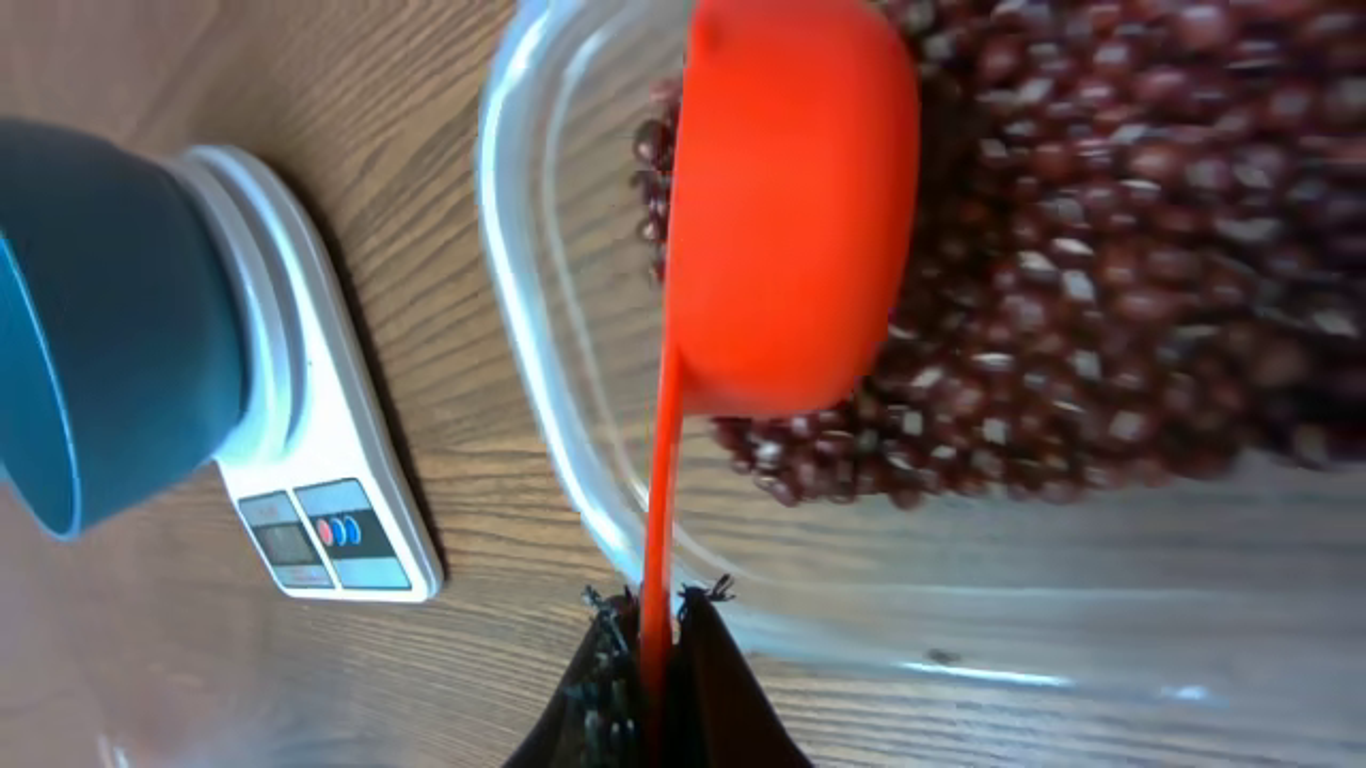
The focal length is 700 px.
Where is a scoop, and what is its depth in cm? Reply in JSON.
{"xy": [799, 124], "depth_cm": 9.0}
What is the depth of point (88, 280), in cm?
22.0
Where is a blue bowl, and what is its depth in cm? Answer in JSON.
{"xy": [120, 338], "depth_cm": 22.8}
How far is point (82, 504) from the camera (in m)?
0.24
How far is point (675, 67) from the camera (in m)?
0.12
